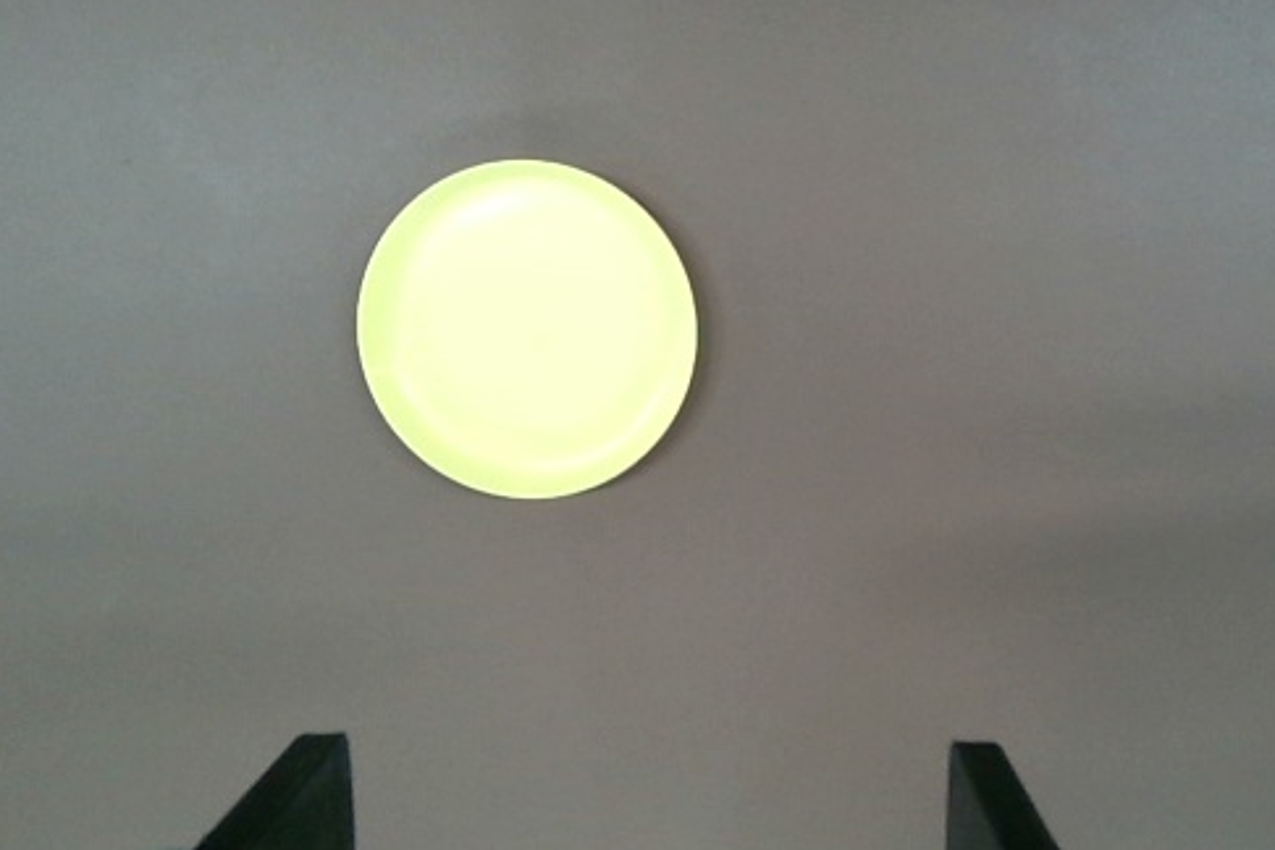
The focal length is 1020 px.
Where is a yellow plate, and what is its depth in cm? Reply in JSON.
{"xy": [528, 323], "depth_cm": 56.5}
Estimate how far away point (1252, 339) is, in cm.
56.8
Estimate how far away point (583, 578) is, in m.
0.59
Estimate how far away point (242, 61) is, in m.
0.55
